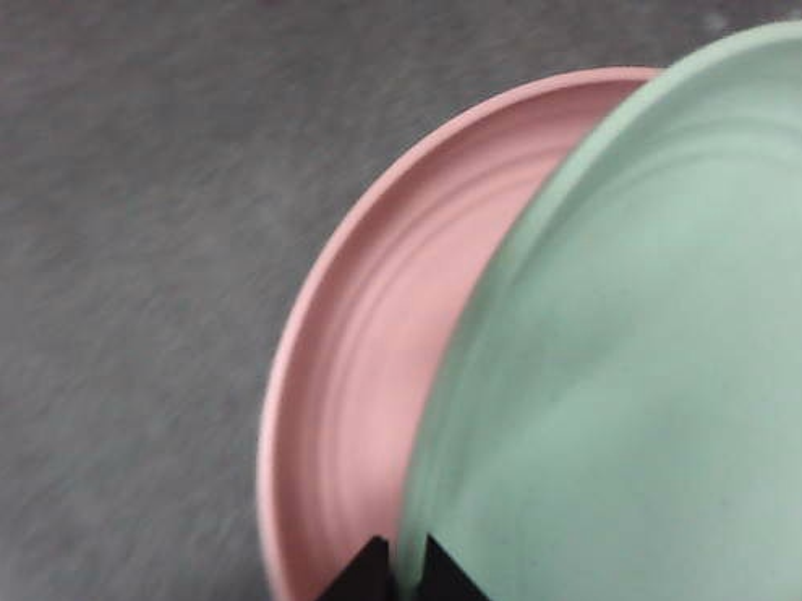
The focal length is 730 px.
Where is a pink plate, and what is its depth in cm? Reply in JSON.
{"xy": [388, 287], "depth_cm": 19.5}
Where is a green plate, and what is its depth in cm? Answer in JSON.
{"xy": [656, 465], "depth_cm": 12.6}
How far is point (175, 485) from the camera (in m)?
0.201
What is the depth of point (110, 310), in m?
0.198
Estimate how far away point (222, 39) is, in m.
0.205
